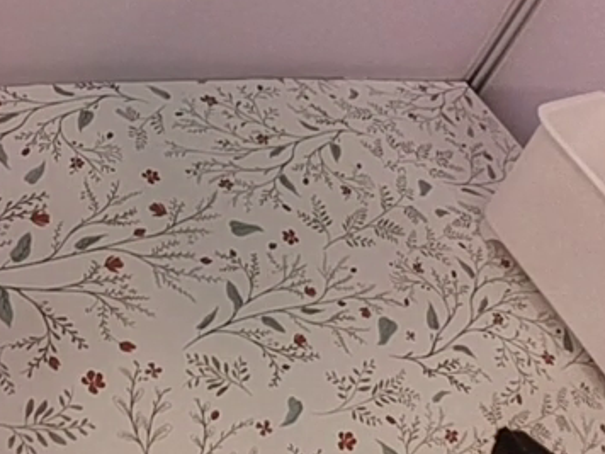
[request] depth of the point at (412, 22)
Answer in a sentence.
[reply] The camera sees the point at (412, 22) at a depth of 0.779 m.
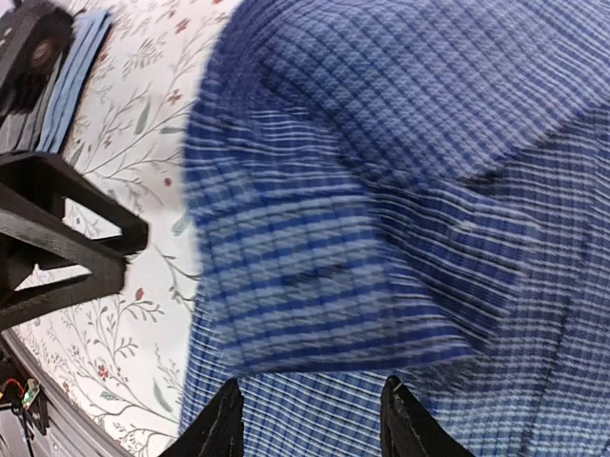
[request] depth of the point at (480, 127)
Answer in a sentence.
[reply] The camera sees the point at (480, 127) at a depth of 0.121 m.
